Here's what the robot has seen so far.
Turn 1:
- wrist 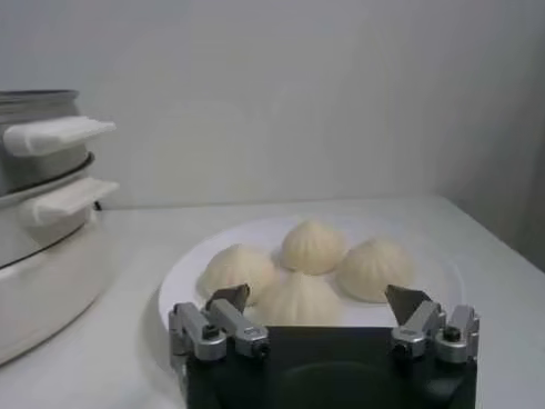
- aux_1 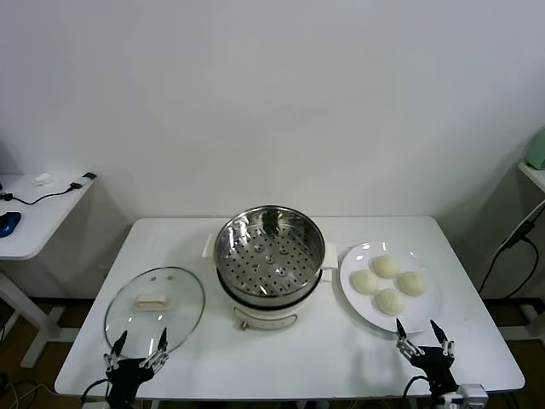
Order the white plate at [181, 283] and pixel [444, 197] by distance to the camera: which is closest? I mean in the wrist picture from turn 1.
the white plate at [181, 283]

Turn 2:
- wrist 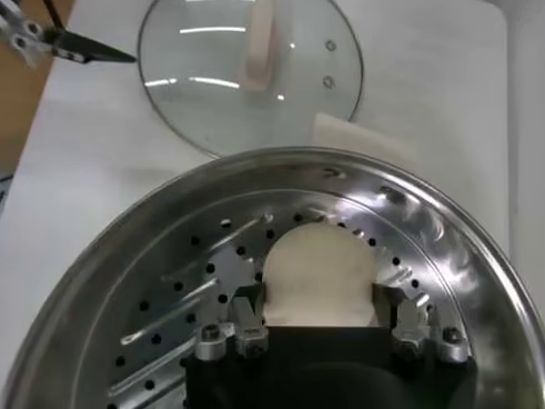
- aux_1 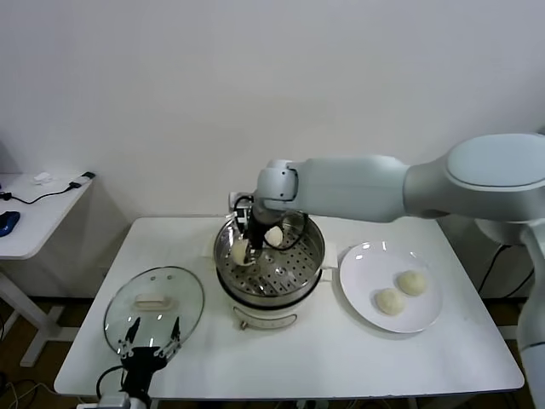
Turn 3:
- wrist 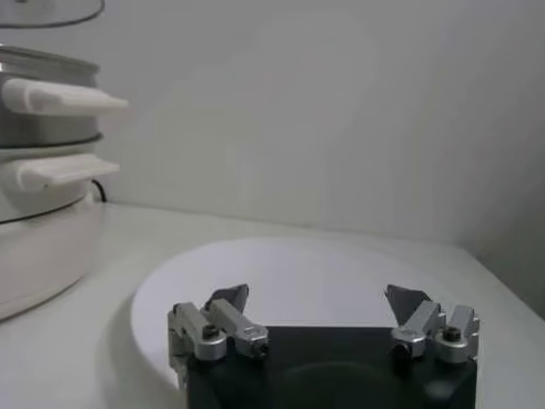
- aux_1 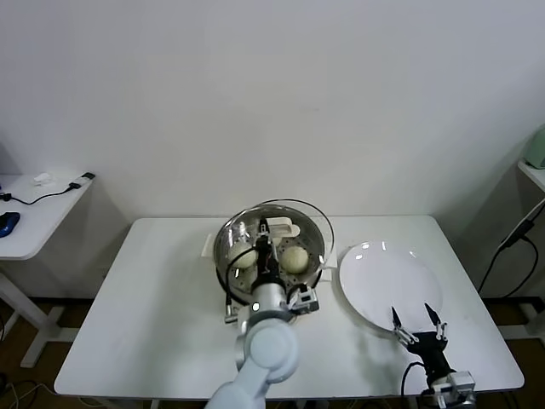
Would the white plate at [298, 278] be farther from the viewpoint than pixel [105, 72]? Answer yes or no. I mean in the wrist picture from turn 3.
no

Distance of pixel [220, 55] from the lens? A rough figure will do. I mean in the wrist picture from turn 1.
60 centimeters

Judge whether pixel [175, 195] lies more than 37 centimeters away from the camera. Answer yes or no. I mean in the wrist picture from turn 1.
yes

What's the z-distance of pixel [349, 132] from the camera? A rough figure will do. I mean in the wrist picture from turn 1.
64 centimeters

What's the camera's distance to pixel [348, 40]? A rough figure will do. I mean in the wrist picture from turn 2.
49 centimeters

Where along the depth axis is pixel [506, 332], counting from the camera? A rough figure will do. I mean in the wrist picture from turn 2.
21 centimeters

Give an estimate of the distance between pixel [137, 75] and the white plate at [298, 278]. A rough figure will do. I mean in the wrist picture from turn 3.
43 centimeters

